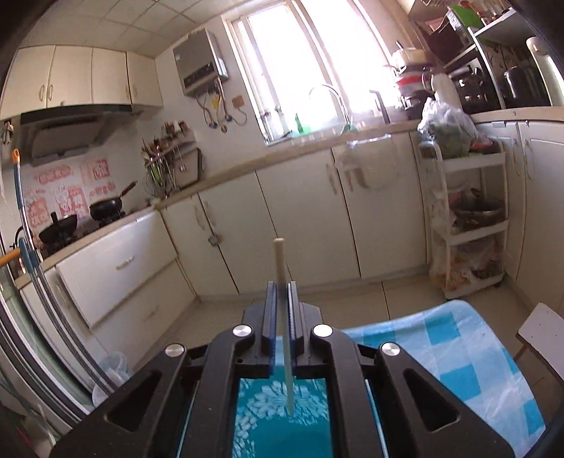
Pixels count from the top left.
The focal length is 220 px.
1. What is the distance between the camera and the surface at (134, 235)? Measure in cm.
I'd estimate 100.5 cm.
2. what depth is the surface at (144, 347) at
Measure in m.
0.919 m from the camera.
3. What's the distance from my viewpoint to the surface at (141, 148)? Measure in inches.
Its depth is about 62.0 in.
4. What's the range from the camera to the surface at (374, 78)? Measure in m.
Around 1.107 m.
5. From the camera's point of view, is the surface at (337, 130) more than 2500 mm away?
No.
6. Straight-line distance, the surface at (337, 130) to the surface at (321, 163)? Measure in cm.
About 60.0 cm, straight-line.
